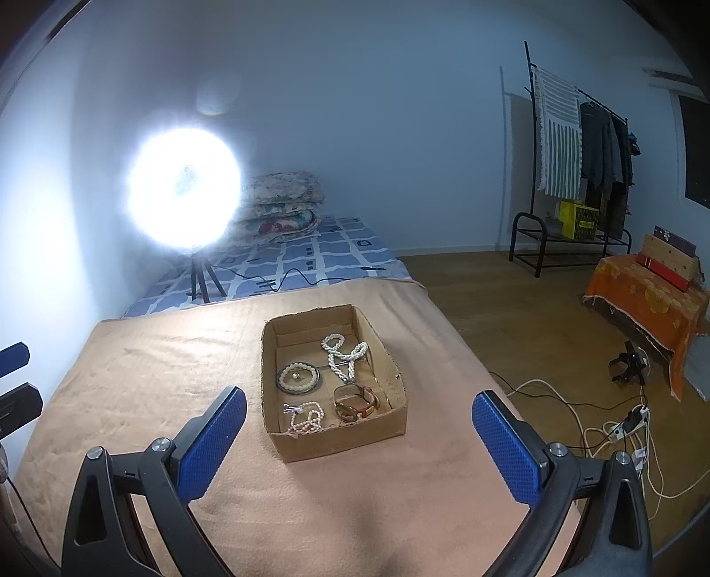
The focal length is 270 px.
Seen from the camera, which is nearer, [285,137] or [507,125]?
[285,137]

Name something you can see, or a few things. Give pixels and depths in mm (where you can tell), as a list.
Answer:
- white bead necklace (344, 355)
- brown bangle (355, 402)
- round bead bracelet (298, 376)
- clothes rack (533, 148)
- wooden floor (532, 319): 1115 mm
- tripod (187, 191): 576 mm

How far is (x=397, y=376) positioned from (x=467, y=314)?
985mm

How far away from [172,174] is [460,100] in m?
1.833

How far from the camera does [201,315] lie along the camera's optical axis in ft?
2.048

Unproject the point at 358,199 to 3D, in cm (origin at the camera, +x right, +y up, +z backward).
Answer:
(1.3, 70.3, -166.1)

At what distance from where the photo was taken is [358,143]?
4.843 feet

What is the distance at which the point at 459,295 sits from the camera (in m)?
1.370

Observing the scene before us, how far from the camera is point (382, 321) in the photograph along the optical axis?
568mm

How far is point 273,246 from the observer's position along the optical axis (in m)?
1.178

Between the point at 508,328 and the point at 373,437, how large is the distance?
1.015 m

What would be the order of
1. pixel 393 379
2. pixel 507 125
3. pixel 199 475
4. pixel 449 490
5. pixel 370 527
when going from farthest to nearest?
pixel 507 125 > pixel 393 379 > pixel 449 490 > pixel 370 527 > pixel 199 475

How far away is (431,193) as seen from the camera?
67.60 inches

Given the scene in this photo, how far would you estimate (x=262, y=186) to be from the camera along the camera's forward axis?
1.084 m

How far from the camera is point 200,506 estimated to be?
0.732ft

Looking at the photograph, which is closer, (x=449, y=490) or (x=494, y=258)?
(x=449, y=490)

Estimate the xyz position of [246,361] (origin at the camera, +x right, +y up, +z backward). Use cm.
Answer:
(-20.3, -9.8, -47.1)

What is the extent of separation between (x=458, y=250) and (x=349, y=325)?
5.609 ft
